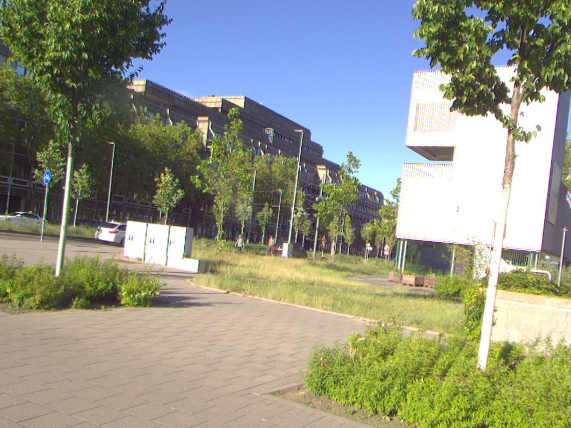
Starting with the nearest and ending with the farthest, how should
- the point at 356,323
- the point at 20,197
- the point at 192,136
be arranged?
the point at 356,323, the point at 20,197, the point at 192,136

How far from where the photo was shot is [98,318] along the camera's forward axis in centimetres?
768

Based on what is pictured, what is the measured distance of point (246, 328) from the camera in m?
7.81

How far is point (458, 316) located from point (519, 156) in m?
6.32

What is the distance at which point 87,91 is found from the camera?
31.3ft

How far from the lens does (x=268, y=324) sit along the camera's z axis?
27.6 feet

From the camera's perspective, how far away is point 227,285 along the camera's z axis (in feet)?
40.8

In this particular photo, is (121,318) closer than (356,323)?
Yes

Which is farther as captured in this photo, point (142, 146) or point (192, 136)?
point (192, 136)

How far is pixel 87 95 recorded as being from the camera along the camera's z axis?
9.62 metres

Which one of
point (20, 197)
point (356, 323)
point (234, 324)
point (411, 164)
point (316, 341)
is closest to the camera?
point (316, 341)

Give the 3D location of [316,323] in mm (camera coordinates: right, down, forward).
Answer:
(540, 1809, 8978)

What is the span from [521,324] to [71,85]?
323 inches

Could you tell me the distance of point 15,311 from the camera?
7812 mm

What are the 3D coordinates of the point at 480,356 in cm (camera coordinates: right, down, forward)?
(195, 138, 504)

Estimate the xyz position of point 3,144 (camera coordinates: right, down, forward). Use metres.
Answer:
(-30.51, -7.07, 62.88)

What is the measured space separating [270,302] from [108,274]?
3450 millimetres

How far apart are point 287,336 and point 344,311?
129 inches

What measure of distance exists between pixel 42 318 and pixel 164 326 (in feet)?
5.01

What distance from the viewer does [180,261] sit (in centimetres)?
1934

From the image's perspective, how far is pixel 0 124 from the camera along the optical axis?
2138 inches

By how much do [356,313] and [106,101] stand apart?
585 cm

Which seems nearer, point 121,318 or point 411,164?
point 121,318
